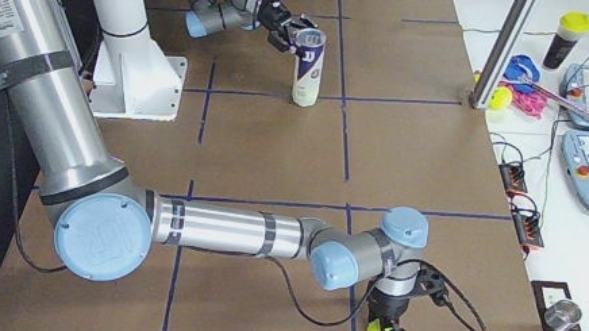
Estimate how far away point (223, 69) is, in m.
1.539
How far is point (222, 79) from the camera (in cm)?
151.2
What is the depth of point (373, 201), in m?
1.248
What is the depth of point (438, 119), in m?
1.417
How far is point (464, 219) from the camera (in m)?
1.218
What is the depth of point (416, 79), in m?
1.518
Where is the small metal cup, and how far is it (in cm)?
(564, 315), 108.5 cm
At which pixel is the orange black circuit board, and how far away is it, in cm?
(512, 173), 138.1 cm
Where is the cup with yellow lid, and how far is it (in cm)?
(572, 24), 156.4 cm
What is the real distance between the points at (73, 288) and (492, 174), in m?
1.075
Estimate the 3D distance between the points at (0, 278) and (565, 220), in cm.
143.0
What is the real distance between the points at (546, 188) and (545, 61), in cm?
57.9
